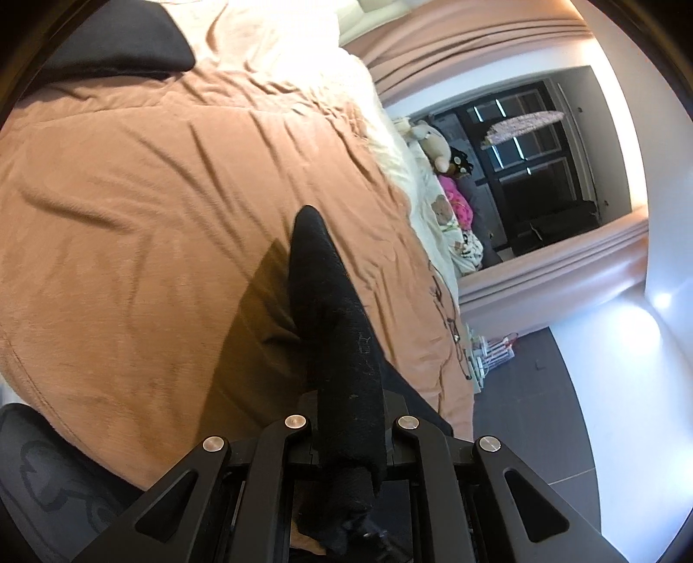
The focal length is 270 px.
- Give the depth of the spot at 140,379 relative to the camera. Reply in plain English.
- The spot at 140,379 sits 13.0 centimeters from the camera.
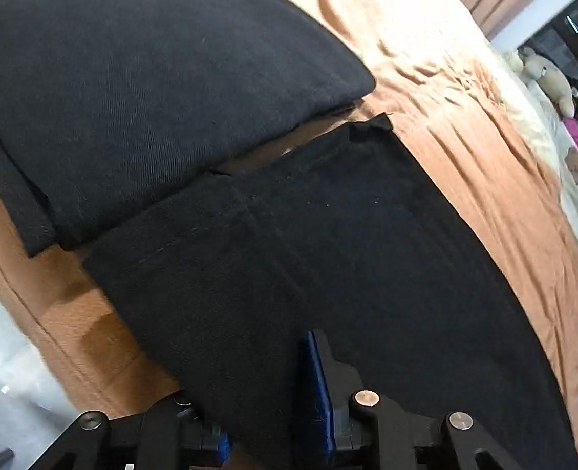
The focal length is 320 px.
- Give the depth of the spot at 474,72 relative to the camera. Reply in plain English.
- The spot at 474,72 sits 67.0 centimeters from the camera.
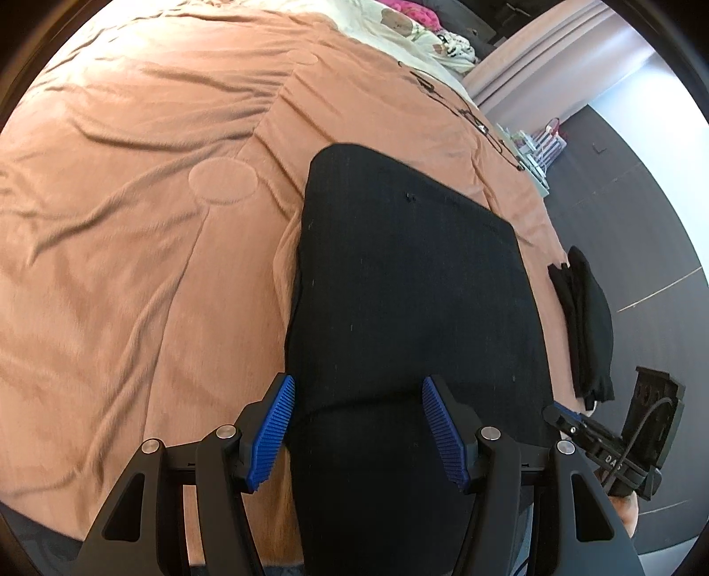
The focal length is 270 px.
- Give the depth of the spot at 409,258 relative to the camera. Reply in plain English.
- The spot at 409,258 sits 16.0 centimeters from the camera.
